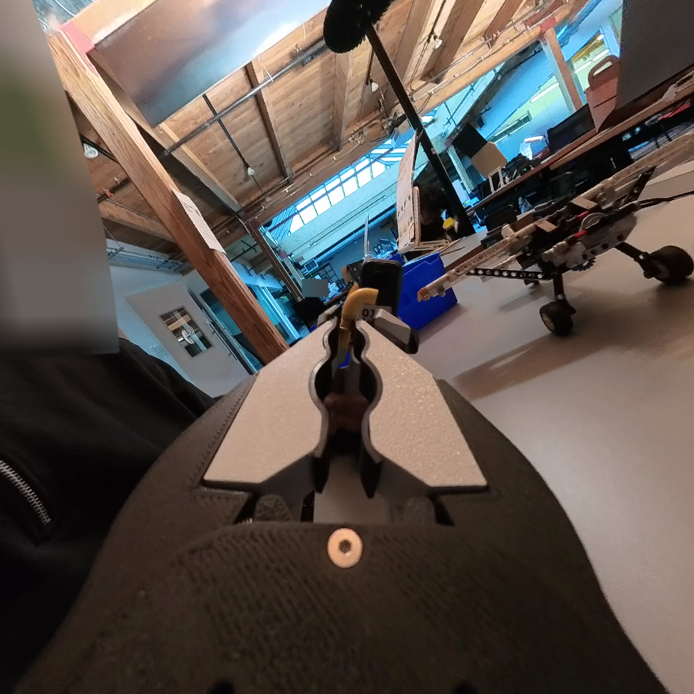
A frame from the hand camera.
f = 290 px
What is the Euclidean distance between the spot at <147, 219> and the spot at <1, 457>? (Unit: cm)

Around 531.9 cm.

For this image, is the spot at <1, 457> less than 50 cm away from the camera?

Yes

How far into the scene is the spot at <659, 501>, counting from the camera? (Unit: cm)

Approximately 12.5 cm.

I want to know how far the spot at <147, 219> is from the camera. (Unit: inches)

Looks like 170.3 in.

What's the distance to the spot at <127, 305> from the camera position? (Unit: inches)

I'd estimate 156.2 in.

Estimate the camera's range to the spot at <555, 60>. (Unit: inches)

The camera is 193.1 in from the spot at <555, 60>.

